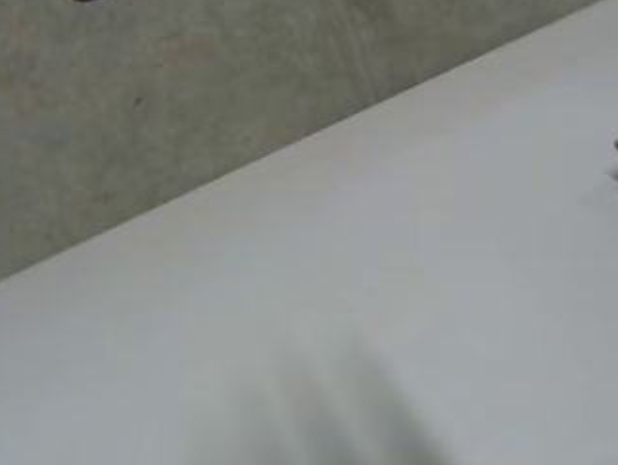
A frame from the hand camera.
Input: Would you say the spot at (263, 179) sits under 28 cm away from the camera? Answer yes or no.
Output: no
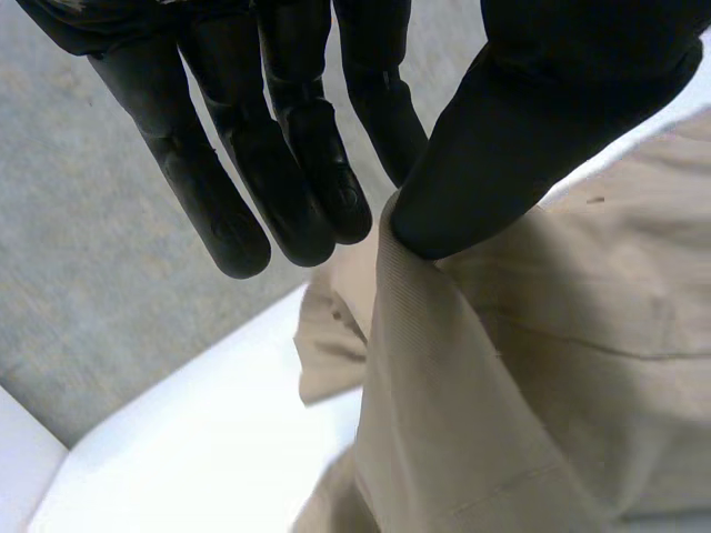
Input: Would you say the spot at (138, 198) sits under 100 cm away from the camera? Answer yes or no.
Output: yes
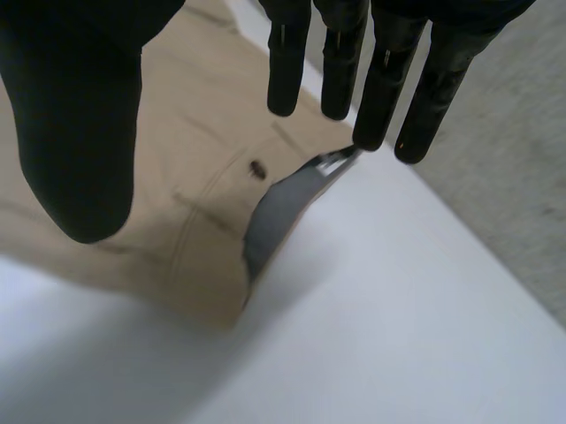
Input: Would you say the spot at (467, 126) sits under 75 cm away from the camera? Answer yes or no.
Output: yes
